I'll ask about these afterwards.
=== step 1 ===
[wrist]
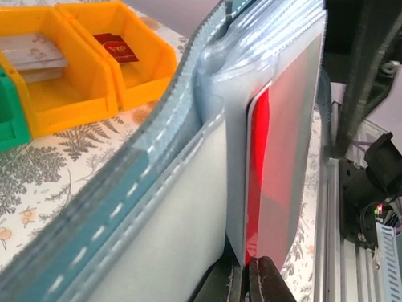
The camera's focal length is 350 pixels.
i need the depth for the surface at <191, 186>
Approximately 2.6 inches
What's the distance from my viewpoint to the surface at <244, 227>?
Approximately 3.2 inches
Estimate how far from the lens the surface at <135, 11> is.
Approximately 30.0 inches
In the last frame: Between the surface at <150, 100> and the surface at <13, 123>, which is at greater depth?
The surface at <150, 100>
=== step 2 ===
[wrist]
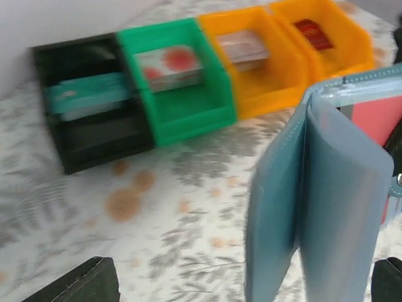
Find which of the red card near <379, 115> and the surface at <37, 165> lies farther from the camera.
The surface at <37, 165>
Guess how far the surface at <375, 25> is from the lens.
Approximately 26.9 inches
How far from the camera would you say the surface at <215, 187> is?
Approximately 18.7 inches
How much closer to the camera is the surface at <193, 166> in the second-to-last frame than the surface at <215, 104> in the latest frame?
18.6 inches
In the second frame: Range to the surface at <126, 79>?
Approximately 18.9 inches
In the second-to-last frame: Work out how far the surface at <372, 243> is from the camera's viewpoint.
Approximately 21.6 inches
